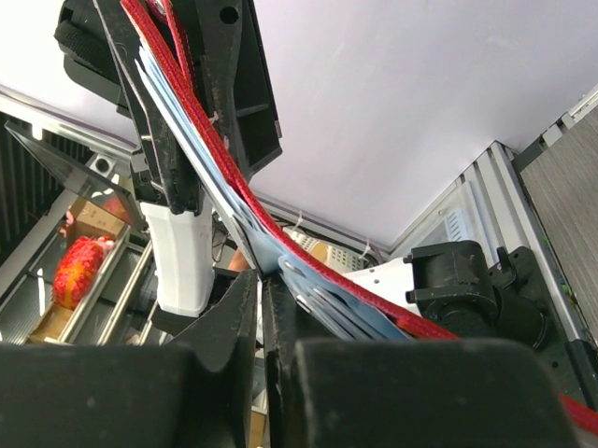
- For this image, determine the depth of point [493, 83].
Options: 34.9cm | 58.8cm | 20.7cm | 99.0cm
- 58.8cm
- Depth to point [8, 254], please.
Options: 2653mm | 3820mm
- 3820mm
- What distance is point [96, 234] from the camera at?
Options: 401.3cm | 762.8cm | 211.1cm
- 401.3cm
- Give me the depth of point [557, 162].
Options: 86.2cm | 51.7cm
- 51.7cm
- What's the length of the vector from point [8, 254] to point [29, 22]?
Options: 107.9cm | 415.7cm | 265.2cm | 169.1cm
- 415.7cm
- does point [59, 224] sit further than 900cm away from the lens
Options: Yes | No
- No
